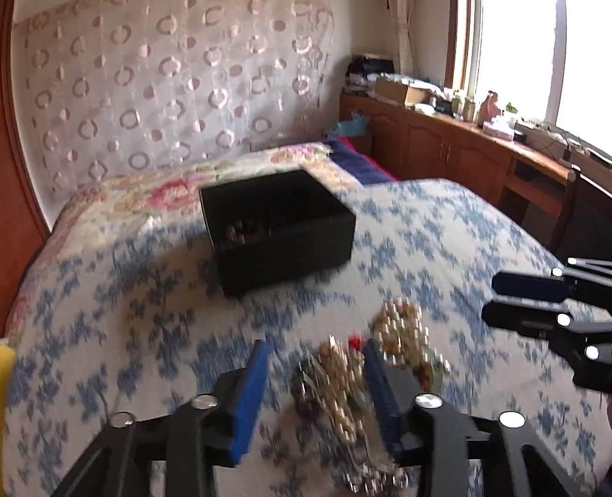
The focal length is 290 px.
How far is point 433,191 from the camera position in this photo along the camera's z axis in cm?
43.4

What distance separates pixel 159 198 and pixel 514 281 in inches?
47.07

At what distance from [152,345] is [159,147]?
1996 millimetres

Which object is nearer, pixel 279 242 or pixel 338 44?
pixel 279 242

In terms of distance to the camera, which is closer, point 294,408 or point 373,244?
point 294,408

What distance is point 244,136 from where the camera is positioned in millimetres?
2027

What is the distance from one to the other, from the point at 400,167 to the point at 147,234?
5.625 feet

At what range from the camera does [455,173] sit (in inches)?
54.03

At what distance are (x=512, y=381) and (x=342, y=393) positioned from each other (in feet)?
0.47

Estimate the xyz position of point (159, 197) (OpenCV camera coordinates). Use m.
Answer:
(-0.605, -0.222, 1.071)

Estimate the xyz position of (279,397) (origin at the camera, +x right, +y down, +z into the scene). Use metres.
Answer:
(-0.019, 0.100, 0.175)

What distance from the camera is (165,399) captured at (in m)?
0.17

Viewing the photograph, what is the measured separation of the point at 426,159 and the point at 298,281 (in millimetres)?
1561

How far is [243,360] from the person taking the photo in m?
0.20

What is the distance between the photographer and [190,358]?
7.77 inches

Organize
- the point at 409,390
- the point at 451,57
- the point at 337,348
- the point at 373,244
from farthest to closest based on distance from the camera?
1. the point at 451,57
2. the point at 373,244
3. the point at 337,348
4. the point at 409,390

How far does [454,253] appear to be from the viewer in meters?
0.30

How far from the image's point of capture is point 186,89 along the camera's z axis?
1.64m

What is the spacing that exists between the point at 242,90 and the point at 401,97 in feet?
3.58

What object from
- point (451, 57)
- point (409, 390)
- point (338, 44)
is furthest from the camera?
point (338, 44)

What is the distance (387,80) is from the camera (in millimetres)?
1637

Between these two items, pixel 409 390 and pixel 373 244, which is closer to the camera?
pixel 409 390

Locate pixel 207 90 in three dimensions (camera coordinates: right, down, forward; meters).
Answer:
(-0.688, -1.117, 1.711)
